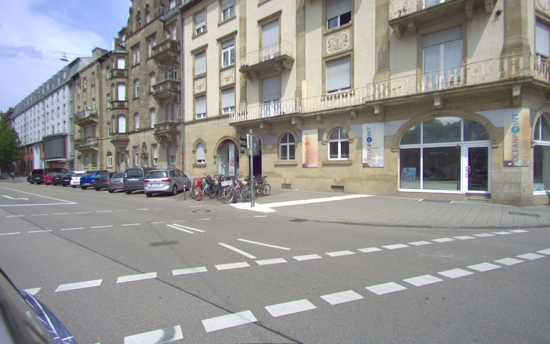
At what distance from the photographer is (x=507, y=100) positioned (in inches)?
444

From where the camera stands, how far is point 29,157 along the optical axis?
66445 millimetres

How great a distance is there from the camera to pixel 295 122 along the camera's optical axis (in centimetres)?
1694

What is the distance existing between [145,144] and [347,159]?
23127 mm

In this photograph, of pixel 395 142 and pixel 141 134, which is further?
pixel 141 134

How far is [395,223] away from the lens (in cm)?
840

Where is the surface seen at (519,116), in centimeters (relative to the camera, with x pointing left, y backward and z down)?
(-961, -1103, -204)

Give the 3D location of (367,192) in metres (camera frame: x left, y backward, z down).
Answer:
(-5.07, -14.93, 1.11)

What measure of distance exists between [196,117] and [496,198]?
21.3 metres

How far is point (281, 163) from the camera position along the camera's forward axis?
1849 centimetres

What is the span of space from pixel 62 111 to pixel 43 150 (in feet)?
49.0

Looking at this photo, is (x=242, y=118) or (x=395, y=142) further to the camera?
(x=242, y=118)

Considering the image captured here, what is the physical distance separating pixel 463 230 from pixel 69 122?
5646 centimetres

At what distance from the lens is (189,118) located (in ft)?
83.1

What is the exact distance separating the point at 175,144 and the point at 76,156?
2873 centimetres

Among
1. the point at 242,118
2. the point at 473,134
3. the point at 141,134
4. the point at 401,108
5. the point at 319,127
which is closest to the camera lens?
the point at 473,134

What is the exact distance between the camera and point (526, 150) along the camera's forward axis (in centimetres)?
1099

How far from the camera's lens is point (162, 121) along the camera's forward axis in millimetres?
28147

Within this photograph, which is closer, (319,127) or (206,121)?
(319,127)

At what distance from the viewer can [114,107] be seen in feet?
109

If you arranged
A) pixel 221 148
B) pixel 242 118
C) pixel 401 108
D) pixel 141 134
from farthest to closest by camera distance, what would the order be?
pixel 141 134, pixel 221 148, pixel 242 118, pixel 401 108

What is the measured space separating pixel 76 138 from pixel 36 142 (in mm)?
32681

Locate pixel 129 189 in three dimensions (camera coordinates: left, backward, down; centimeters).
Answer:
(952, -1923, 119)
